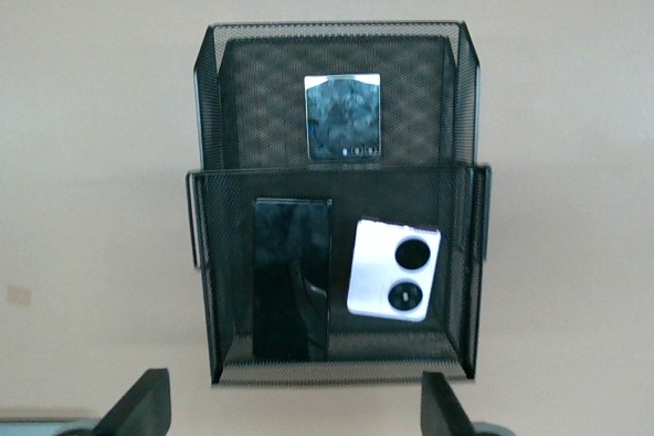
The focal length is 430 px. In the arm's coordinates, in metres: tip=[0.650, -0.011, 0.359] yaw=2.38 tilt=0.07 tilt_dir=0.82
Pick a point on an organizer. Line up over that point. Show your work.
Organizer: pixel (206, 124)
Going straight down, the gripper lands at: (313, 244)
Offset right in the image ≈ -0.096 m
Offset up in the image ≈ 0.110 m
Image right, in the arm's axes = (cos(yaw), sin(yaw)) = (cos(2.38), sin(2.38)) = (-0.724, 0.690)
Image up, in the arm's axes = (-sin(yaw), cos(yaw)) = (-0.690, -0.724)
Move = offset right × image right + offset up × image up = -0.096 × (-0.724, 0.690) + 0.110 × (-0.690, -0.724) = (-0.006, -0.146) m
Goal = tip + move = (0.650, -0.011) + (-0.006, -0.146) = (0.644, -0.157) m
Length of the move = √((-0.006)² + (-0.146)²) = 0.146 m
Lined up to begin with (within 0.02 m)? 0.146 ≥ 0.02, so no
